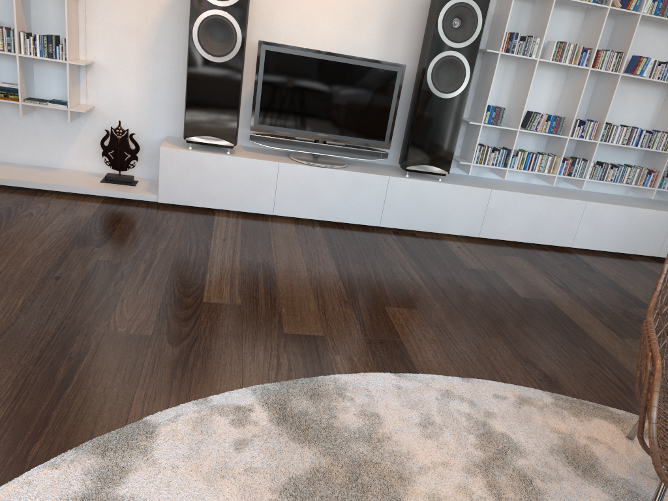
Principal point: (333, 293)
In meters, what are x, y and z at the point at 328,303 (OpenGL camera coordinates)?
(-0.02, -0.04, -2.38)

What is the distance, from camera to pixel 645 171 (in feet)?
12.2

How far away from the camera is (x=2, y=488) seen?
1.23 m

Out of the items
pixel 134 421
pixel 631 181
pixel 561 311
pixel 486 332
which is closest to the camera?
pixel 134 421

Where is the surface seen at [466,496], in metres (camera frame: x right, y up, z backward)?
(0.33, -0.51, -1.44)

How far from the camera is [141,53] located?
10.5ft

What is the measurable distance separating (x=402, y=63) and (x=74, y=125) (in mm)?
1945

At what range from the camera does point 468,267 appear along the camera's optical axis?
10.1ft

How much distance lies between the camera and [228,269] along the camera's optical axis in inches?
101

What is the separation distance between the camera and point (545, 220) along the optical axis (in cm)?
360

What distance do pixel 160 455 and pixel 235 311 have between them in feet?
2.80

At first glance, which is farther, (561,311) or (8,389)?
(561,311)

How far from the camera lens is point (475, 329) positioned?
238cm

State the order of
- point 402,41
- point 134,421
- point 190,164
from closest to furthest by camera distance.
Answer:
point 134,421 < point 190,164 < point 402,41

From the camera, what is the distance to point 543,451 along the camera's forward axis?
167 cm

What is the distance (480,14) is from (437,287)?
1.52 metres

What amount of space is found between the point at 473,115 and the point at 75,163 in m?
2.41

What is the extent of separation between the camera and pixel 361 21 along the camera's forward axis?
3298 mm

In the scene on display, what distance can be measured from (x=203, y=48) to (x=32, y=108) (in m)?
1.06

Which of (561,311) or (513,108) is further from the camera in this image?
(513,108)

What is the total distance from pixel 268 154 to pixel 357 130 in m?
0.54

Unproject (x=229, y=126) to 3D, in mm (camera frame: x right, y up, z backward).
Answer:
(-567, 908, -3123)
